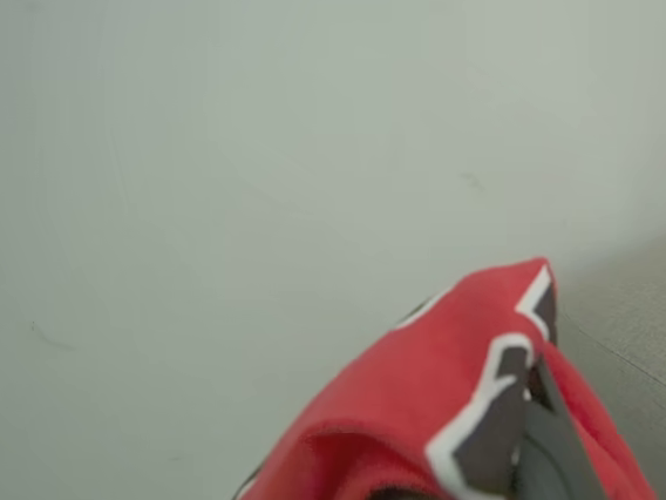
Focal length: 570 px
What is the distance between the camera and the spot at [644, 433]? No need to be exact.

48 centimeters.

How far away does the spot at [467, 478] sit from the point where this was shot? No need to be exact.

About 7 centimeters.

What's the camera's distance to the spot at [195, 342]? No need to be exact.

Somewhere near 57 centimeters.

